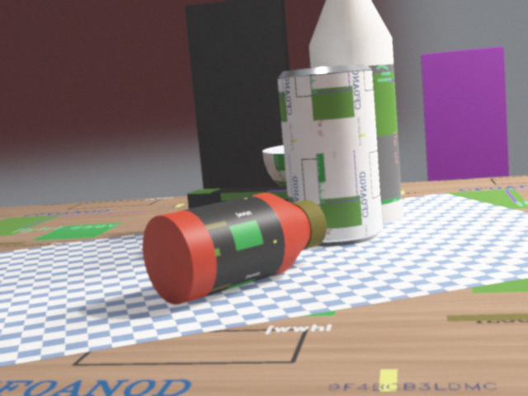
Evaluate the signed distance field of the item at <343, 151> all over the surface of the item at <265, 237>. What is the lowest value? 0.031 metres
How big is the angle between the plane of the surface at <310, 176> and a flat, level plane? 90 deg
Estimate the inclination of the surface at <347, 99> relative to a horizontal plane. 90 deg
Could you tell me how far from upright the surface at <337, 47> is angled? 0 deg
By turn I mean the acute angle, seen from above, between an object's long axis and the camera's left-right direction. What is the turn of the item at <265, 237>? 41 deg
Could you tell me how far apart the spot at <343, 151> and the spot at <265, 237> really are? 0.112 metres
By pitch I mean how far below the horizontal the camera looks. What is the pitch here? 8 deg
